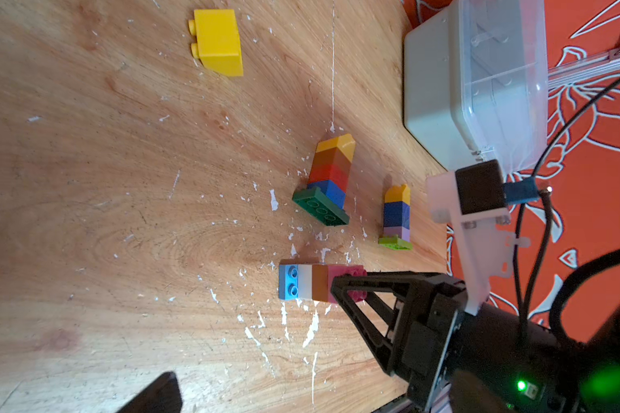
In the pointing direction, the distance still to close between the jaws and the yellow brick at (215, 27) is 180 millimeters.
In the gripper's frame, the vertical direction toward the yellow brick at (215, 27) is up.
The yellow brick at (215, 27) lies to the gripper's left.
